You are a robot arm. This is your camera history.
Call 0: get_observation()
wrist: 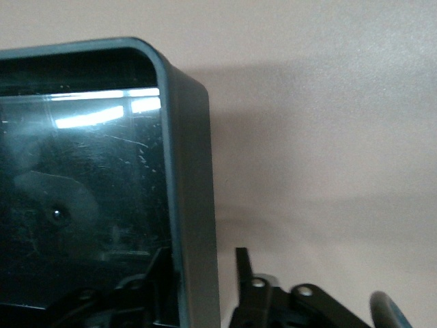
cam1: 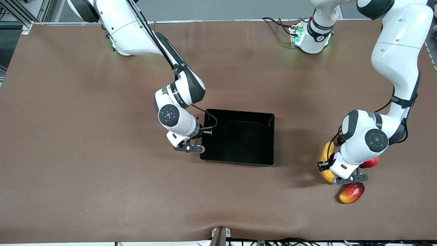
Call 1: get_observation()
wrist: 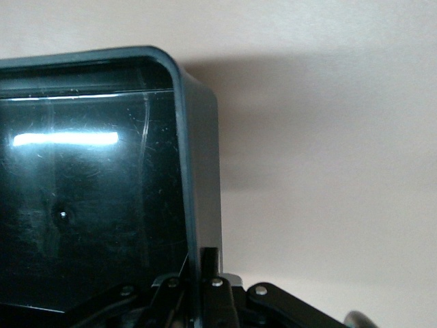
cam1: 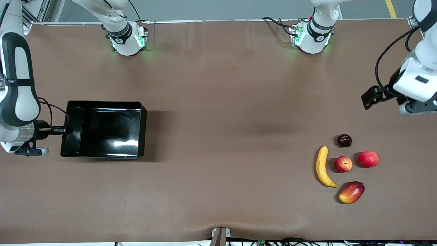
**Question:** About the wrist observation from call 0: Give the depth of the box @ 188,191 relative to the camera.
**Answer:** 4.2 in.

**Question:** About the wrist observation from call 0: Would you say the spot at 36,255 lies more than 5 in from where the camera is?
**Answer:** Yes.

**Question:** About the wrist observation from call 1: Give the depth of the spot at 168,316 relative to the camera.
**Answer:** 3.5 in.

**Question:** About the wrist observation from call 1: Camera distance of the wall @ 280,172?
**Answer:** 10.9 in.

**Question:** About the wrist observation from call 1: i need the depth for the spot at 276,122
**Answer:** 10.1 in.

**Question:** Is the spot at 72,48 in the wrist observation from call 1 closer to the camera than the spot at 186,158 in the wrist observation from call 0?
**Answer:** No.

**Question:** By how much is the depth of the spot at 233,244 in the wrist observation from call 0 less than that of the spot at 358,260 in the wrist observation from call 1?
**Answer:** 3.5 in.

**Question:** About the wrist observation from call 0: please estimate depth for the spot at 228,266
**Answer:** 8.6 in.

